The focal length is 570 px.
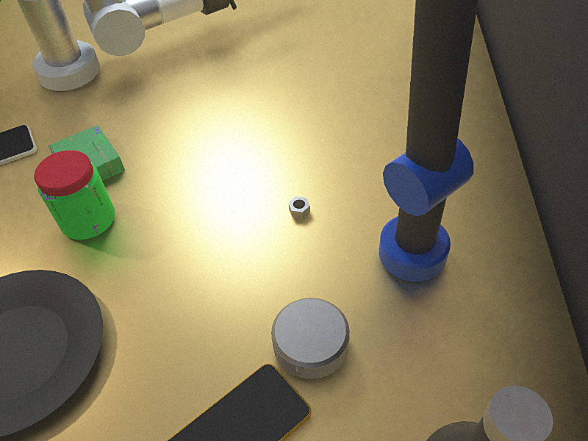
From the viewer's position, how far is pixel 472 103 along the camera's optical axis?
2.919 feet

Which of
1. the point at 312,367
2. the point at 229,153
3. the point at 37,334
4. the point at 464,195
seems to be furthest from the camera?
the point at 229,153

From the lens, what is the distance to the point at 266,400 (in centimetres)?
59.6

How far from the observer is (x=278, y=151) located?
844 mm

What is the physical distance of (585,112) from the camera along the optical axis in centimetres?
63.7

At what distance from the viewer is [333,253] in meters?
0.721

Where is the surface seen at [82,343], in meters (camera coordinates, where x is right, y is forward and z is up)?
(-0.239, 0.646, -0.139)

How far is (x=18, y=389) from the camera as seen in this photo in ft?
2.041

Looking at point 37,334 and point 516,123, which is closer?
point 37,334

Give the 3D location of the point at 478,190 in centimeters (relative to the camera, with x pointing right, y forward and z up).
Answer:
(25.0, 77.6, 4.0)

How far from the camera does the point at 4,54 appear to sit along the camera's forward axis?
1038 millimetres

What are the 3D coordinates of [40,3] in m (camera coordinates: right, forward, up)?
(-0.382, 0.861, 0.328)

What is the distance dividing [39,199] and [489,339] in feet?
2.047

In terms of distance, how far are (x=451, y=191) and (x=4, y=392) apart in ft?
1.727

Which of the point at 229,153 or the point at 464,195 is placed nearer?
the point at 464,195

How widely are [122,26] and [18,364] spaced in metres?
0.532

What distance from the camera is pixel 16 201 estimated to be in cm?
80.6

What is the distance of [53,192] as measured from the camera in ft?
2.238

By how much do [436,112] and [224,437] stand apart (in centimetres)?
37.7

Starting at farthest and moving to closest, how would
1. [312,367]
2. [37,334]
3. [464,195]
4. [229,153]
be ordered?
[229,153] > [464,195] > [37,334] > [312,367]

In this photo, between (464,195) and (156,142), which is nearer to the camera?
(464,195)

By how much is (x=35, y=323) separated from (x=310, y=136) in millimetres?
453

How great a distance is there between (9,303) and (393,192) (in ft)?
1.559
